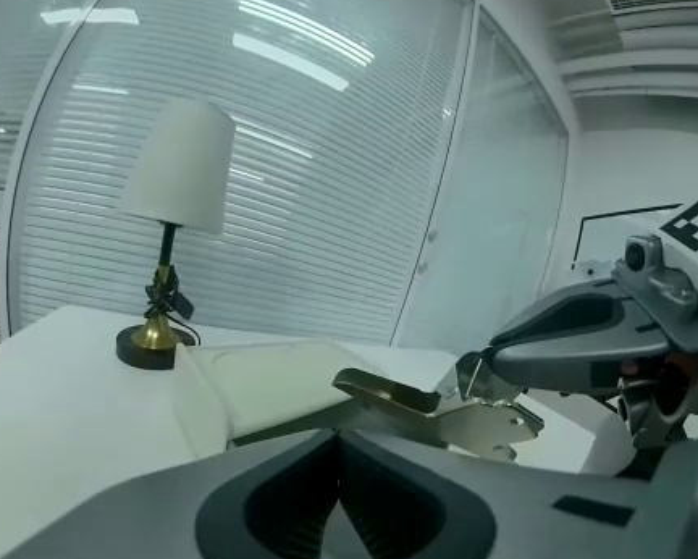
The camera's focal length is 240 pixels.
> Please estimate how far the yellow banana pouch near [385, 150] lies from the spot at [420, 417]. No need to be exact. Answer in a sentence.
I don't see the yellow banana pouch anywhere in the frame.
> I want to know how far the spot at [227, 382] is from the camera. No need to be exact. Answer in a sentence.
The spot at [227, 382] is at a depth of 205 millimetres.
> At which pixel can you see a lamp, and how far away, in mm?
[168, 238], 316 millimetres
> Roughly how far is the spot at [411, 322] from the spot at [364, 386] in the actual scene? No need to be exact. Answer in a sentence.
The distance separating the spot at [411, 322] and the spot at [364, 386] is roughly 686 millimetres.
